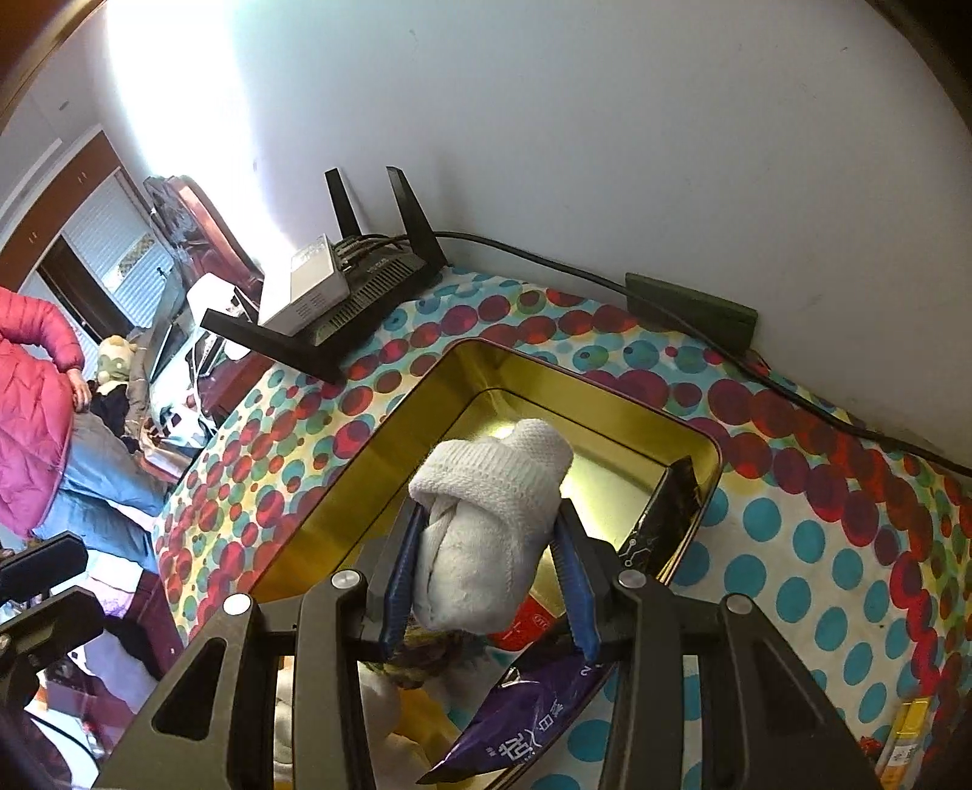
[request] If someone pokes the left side of the black router @ x=365, y=286 from the camera's perspective, does it slide closer or farther with respect to the dark adapter @ x=693, y=310?
[reply] closer
[request] Of the statements the purple wrapper @ x=529, y=724 is nearer or the black router @ x=365, y=286 is nearer, regarding closeness to the lens, which one is an error?
[reply] the black router is nearer
[request] Zoomed in at the top of this image and scrolling down, which of the dark adapter @ x=693, y=310 or the rolled white sock @ x=492, y=523 comes into view first?
[reply] the dark adapter
[request] Suppose scene points in front of the lens get negative z values. Which object's z is the maximum of the two, the black router @ x=365, y=286 or the dark adapter @ x=693, y=310?
[reply] the dark adapter
[request] Would sliding the rolled white sock @ x=492, y=523 a little rightward in the image bring it nearer to the dark adapter @ x=693, y=310?
[reply] yes
